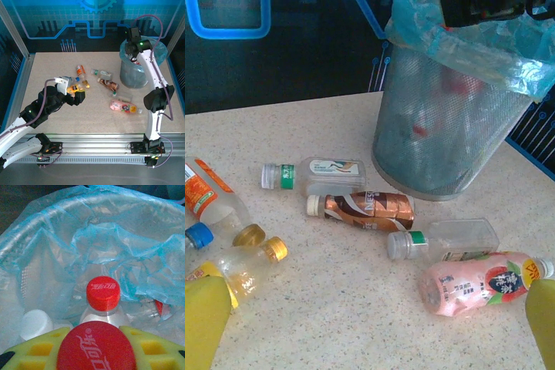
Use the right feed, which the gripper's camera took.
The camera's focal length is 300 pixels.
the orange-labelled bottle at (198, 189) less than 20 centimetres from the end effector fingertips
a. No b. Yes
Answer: a. No
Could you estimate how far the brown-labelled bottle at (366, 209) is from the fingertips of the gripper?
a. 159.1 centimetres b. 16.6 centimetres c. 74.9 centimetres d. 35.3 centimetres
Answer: d. 35.3 centimetres
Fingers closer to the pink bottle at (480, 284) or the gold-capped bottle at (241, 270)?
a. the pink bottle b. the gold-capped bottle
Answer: b. the gold-capped bottle
